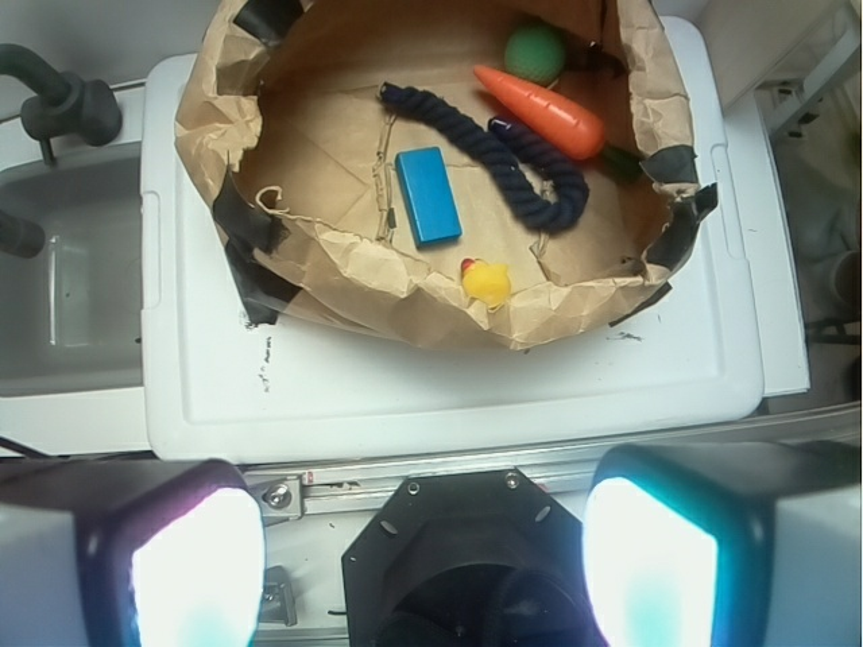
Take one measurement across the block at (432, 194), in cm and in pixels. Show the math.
Actual span ≈ 3.2 cm
Edges: (405, 202), (452, 190)
Span in the image = √((452 - 405)² + (202 - 190)²) = 49 px
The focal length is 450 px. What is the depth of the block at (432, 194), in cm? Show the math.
Depth = focal length × actual span / span in the image = 450 × 3.2 / 49 = 29.4 cm
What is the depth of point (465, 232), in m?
0.29
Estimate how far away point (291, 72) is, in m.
0.30
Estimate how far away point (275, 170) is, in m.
0.30
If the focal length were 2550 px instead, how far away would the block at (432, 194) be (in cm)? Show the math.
Depth = focal length × actual span / span in the image = 2550 × 3.2 / 49 = 166.5 cm
